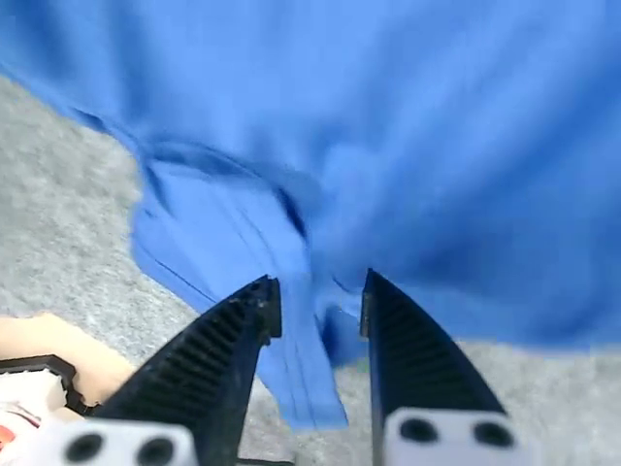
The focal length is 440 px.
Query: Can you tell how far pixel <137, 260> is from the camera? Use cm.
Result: 17.4
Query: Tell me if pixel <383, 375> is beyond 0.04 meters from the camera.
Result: yes
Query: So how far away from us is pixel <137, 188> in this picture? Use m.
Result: 0.158
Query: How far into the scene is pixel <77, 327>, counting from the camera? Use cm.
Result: 21.1
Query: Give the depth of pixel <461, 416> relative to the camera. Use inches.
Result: 3.1
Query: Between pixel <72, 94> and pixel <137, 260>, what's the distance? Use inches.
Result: 2.7
